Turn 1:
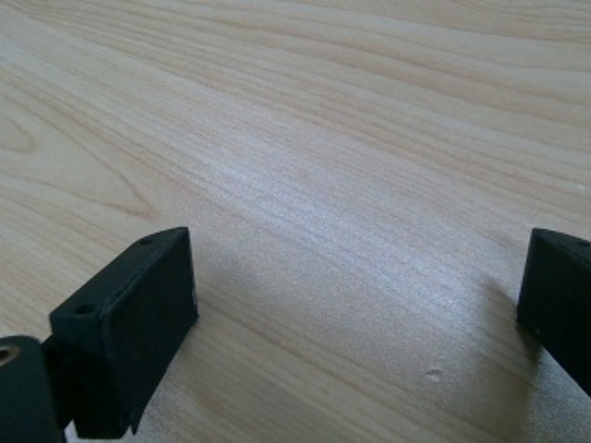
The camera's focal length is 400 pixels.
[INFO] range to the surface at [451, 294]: 10cm
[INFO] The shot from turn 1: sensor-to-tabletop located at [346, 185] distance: 12cm
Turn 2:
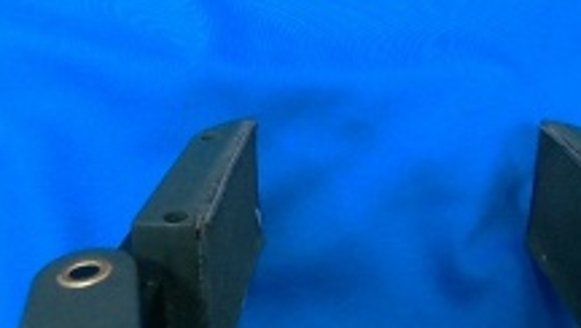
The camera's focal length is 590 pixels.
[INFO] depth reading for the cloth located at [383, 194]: 11cm
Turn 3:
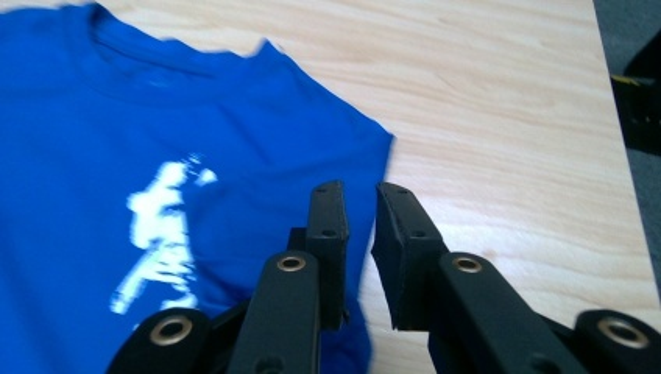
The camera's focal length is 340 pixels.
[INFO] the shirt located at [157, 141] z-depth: 18cm
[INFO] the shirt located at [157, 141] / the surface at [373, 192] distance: 12cm
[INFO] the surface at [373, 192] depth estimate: 17cm
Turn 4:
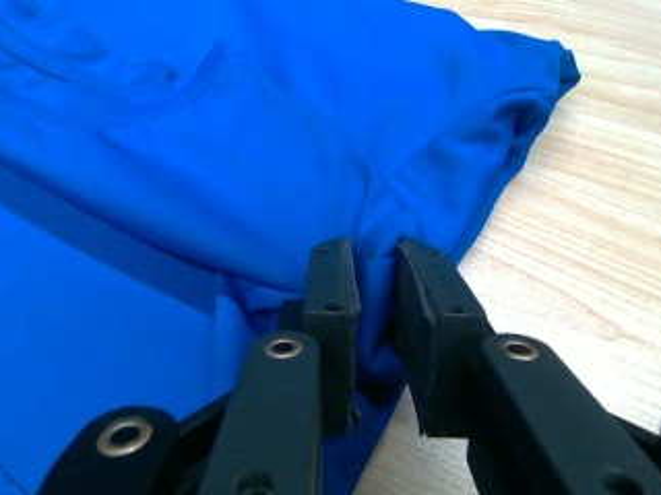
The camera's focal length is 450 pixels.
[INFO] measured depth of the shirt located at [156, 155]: 13cm
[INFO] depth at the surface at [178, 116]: 14cm
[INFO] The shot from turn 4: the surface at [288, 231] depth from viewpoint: 11cm
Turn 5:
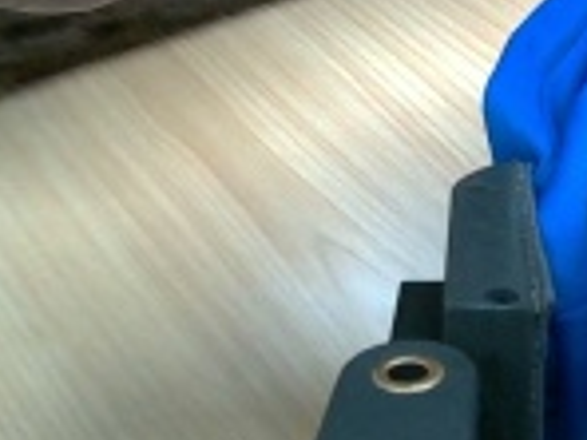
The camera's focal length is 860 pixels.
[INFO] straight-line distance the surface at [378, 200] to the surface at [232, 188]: 4cm
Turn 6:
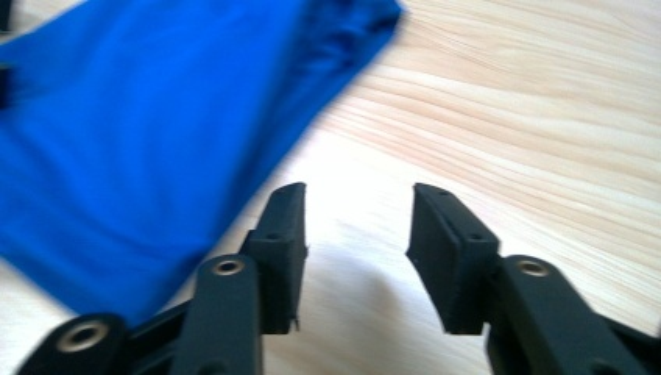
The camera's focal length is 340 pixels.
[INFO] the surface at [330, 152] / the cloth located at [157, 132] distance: 8cm
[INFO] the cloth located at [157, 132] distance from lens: 15cm
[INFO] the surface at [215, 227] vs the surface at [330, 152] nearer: the surface at [215, 227]
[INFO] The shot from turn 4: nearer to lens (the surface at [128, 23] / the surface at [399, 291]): the surface at [399, 291]
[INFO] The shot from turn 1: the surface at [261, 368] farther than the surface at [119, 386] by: 3cm
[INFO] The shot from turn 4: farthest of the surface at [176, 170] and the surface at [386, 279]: the surface at [176, 170]
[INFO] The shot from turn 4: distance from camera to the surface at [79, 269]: 11cm
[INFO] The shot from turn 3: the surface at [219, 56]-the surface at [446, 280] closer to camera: the surface at [446, 280]
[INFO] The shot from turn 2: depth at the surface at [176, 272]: 7cm
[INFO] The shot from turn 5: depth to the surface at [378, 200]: 27cm
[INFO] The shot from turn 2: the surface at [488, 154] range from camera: 11cm
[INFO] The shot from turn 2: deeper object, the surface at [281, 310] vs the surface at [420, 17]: the surface at [420, 17]
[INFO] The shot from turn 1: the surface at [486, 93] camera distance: 13cm
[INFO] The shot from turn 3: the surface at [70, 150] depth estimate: 18cm
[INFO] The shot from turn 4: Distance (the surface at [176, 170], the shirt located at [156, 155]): 1cm
